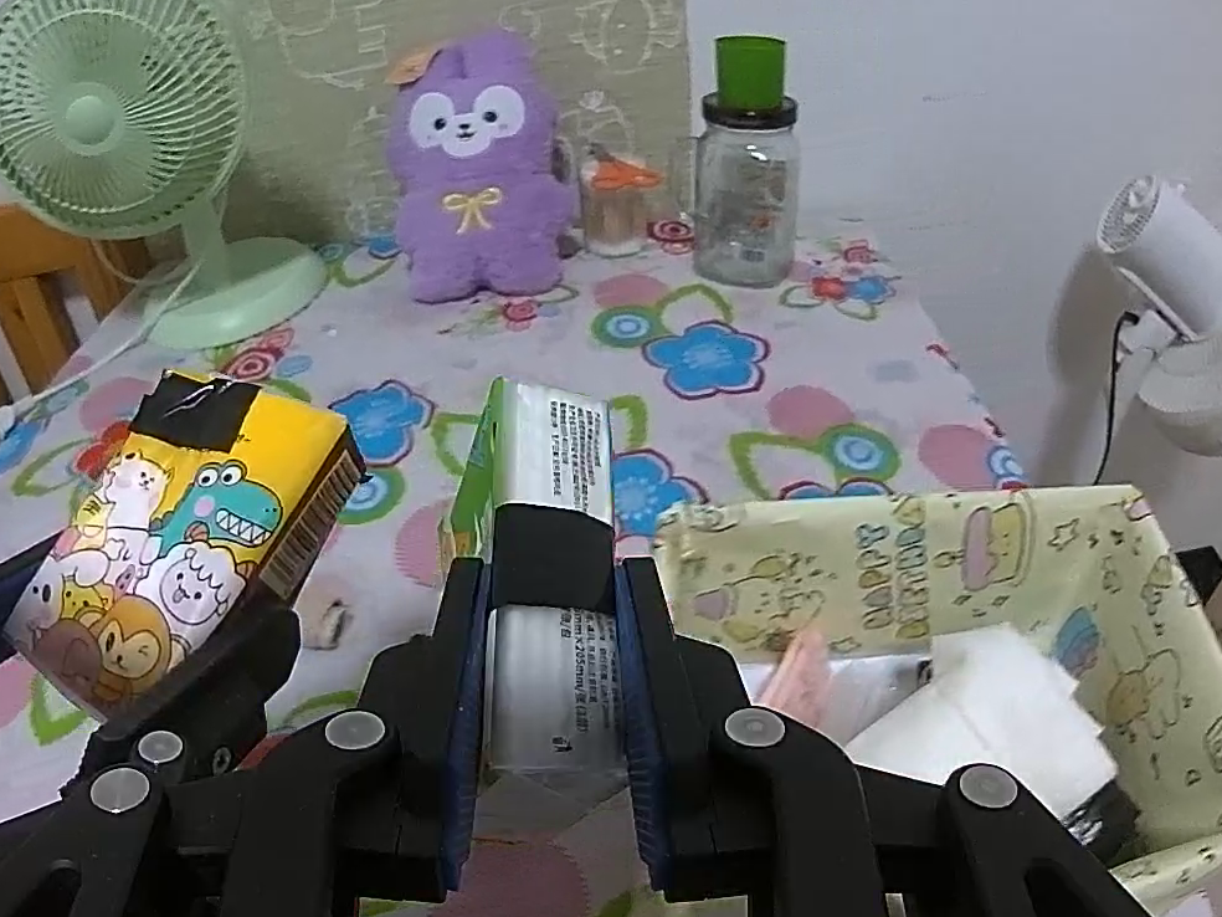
Question: Should a claim that the box at (227, 482) takes up less space than the purple plush toy at (482, 213) be corrected?
Answer: No.

Question: If only a small patch of counter is free, is the purple plush toy at (482, 213) the worse one to put there rather than the box at (227, 482)?
Answer: Yes.

Question: If the image were rotated a full 360 degrees, which side would the green fan at (109, 67) be on, left or right?
Answer: Left.

Question: If the green fan at (109, 67) is struck on the side facing away from the purple plush toy at (482, 213), which way does it get knocked from the camera's view, left or right?
Answer: Right.

Question: Seen through the back of a slide of this image, which side holds the box at (227, 482), left or right?
Answer: Right.

